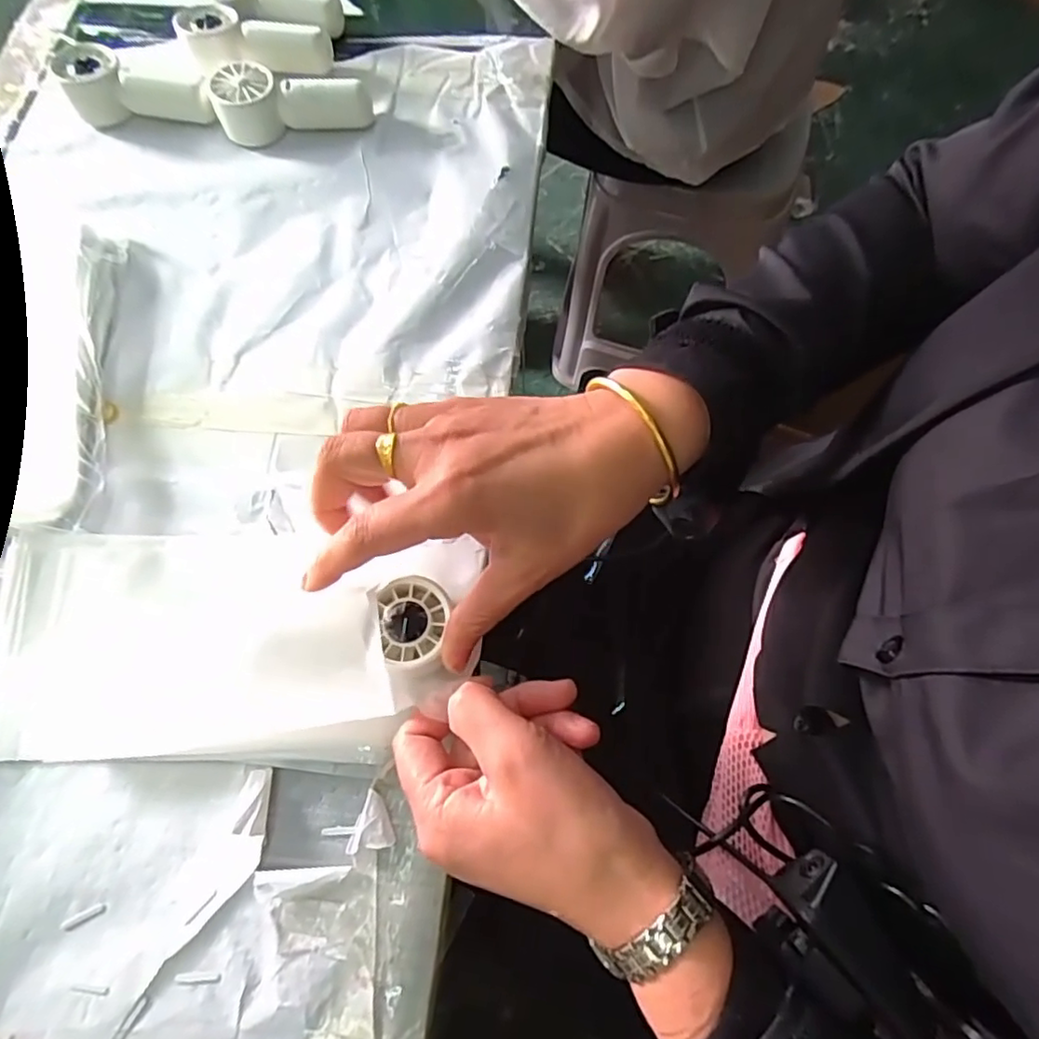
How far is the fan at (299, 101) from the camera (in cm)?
45.0
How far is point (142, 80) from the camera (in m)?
0.444
